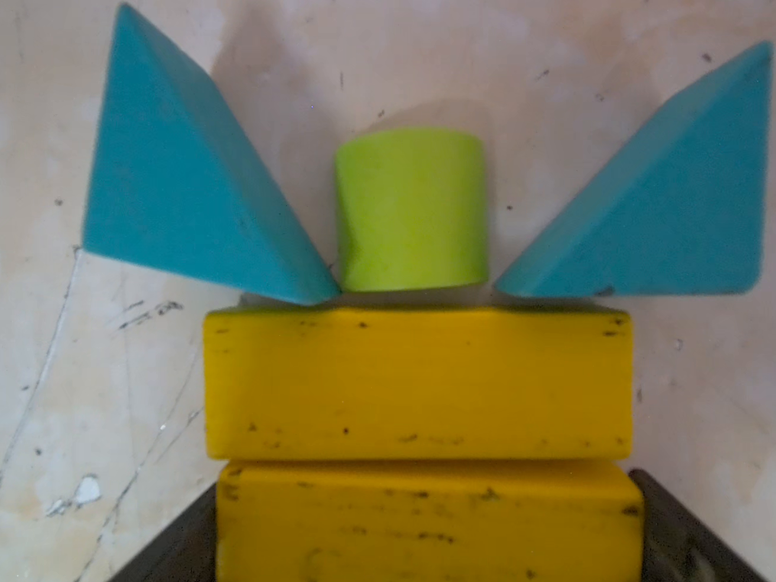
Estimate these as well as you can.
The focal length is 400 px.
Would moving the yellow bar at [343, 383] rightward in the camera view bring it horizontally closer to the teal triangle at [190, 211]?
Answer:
no
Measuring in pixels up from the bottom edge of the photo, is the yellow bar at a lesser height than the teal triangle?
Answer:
yes
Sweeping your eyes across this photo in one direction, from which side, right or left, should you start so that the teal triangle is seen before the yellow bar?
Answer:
left
